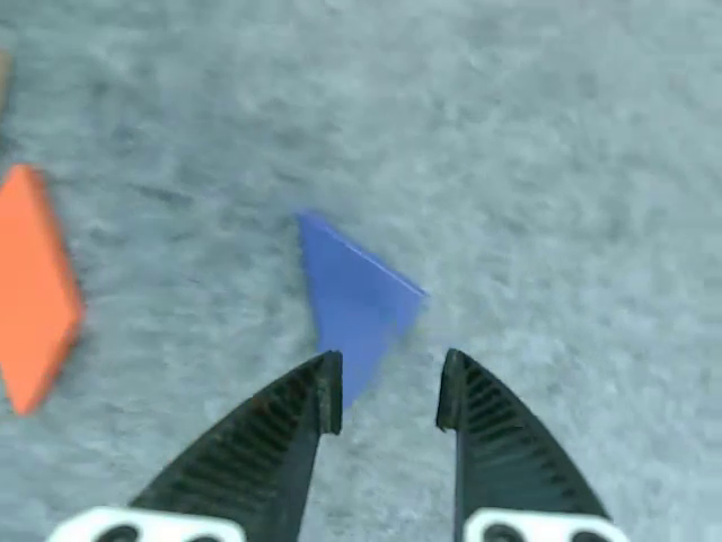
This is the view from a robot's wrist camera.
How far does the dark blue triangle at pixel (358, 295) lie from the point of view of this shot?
about 15 centimetres
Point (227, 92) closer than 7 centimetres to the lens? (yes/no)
no
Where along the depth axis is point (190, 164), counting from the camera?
about 15 centimetres
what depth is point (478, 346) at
about 16 centimetres
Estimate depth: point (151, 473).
about 16 centimetres
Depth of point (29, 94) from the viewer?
about 15 centimetres
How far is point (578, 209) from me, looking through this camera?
about 15 centimetres
